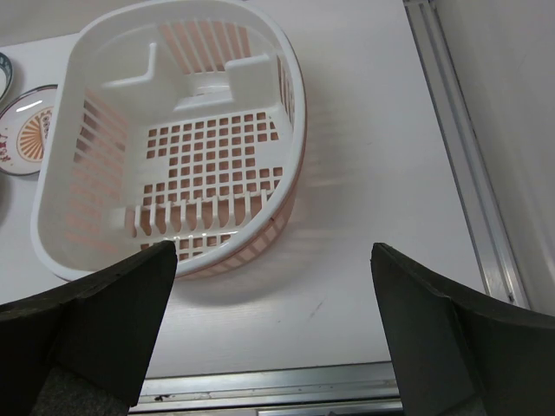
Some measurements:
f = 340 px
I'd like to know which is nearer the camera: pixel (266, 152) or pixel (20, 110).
Pixel (266, 152).
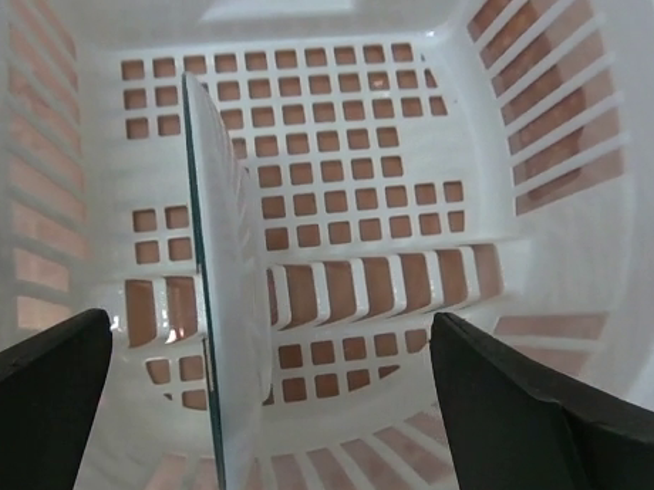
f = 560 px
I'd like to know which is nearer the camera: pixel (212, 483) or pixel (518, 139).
Pixel (212, 483).
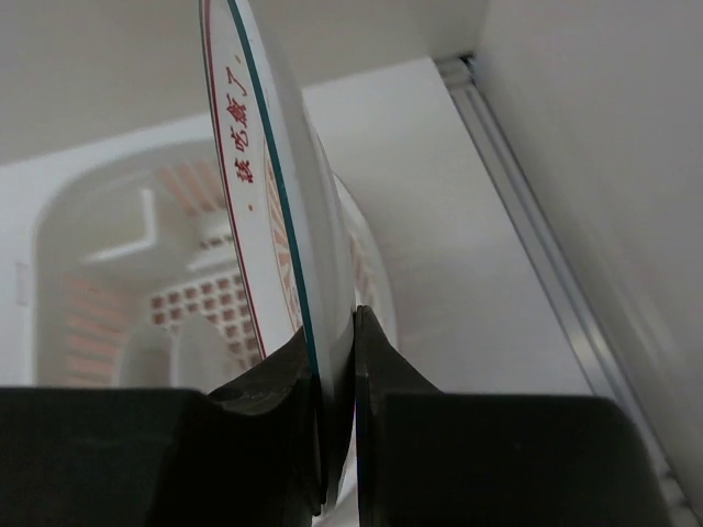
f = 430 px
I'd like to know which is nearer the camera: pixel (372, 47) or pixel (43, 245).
Pixel (43, 245).
